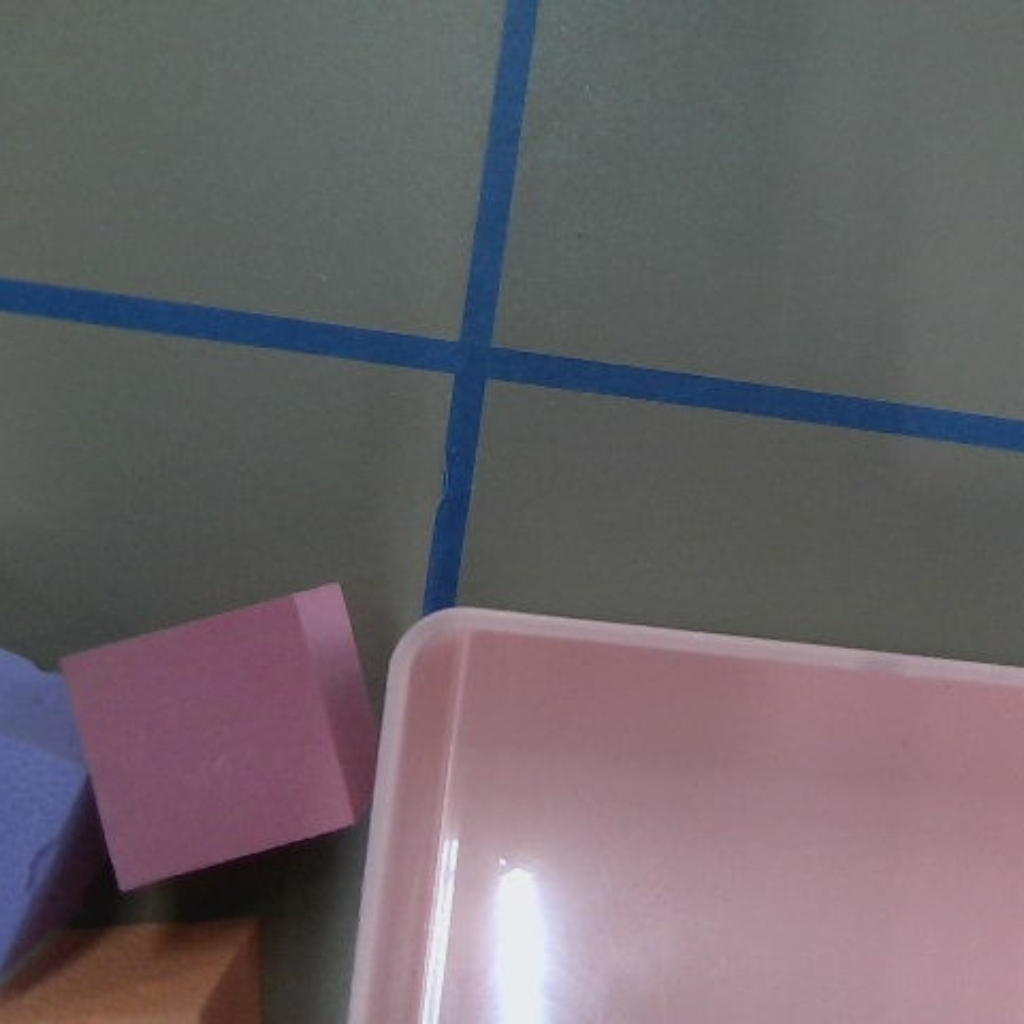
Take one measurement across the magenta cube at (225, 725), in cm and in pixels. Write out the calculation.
Real span: about 5.9 cm
Edge pixels: (198, 622), (260, 851)
Span in the image = sqrt((260 - 198)^2 + (851 - 622)^2) = 237 px
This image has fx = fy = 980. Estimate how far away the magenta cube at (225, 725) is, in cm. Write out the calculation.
Depth = focal length * real span / span in the image = 980 * 5.9 / 237 = 24.4 cm
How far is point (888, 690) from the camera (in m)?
0.314
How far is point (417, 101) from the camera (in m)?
0.308
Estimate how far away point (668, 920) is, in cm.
30.9
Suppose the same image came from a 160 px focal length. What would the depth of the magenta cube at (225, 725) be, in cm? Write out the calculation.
Depth = focal length * real span / span in the image = 160 * 5.9 / 237 = 4.0 cm
